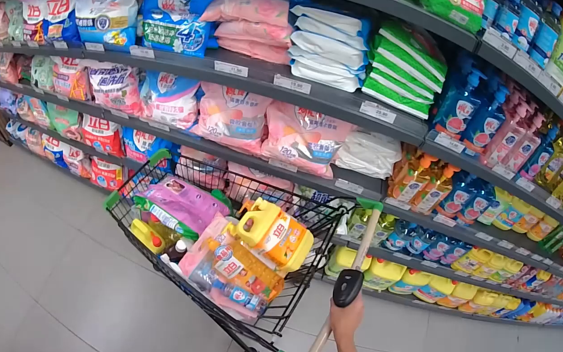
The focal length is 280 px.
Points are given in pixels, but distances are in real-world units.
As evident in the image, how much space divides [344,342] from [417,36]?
2.745 feet

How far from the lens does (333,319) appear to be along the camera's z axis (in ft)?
1.836

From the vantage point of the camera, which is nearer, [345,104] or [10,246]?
[345,104]

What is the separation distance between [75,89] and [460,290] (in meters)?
2.334

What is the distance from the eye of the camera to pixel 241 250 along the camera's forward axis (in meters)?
0.790

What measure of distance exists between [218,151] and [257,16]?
21.77 inches

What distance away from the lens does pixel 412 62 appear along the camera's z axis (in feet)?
2.177

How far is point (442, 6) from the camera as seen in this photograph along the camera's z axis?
1.449 ft

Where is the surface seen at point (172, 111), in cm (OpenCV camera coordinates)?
(-39.1, -23.7, 93.1)

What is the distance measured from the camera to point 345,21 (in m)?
0.626

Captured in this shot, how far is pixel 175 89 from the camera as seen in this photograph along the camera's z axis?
2.922ft

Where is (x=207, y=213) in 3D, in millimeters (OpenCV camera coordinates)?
(-262, 135, 960)

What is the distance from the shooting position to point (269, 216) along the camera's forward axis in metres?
0.824

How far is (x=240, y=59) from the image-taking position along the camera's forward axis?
0.814 m

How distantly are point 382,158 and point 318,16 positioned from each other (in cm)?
54.1

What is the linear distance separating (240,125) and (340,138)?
331mm

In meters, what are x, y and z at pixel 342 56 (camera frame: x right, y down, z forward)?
(0.180, -0.332, 0.718)

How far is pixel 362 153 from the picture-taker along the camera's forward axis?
952mm

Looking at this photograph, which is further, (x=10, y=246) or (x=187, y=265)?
(x=10, y=246)

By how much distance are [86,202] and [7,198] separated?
2.493ft
